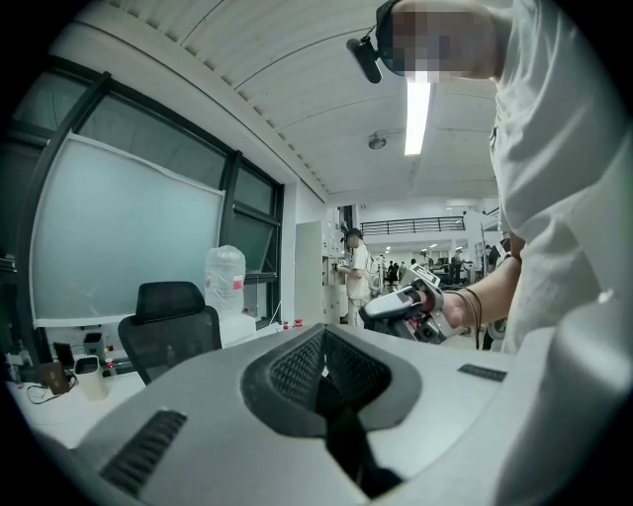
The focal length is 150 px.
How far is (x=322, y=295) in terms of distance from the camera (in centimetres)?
190.6

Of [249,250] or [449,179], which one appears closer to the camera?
[249,250]

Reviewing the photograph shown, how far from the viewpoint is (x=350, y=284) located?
1828 millimetres

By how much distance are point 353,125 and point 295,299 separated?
2.407 meters

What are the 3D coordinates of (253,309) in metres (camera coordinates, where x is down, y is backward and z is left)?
(0.861, -2.026, 0.974)

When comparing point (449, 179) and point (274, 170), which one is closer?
point (274, 170)

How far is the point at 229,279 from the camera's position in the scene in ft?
2.785

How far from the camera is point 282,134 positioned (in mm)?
1625

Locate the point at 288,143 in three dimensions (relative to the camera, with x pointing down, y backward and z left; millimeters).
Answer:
(-1502, -1792, 435)

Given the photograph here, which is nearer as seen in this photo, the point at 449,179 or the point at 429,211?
the point at 449,179

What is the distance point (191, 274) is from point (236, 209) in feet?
2.722

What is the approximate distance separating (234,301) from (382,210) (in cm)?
564.0

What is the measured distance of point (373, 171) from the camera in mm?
2395

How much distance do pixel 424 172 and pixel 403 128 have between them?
1.136 m

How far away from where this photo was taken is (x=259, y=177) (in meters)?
2.016

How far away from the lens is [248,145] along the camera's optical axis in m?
1.439

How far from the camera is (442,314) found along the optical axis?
0.204 m
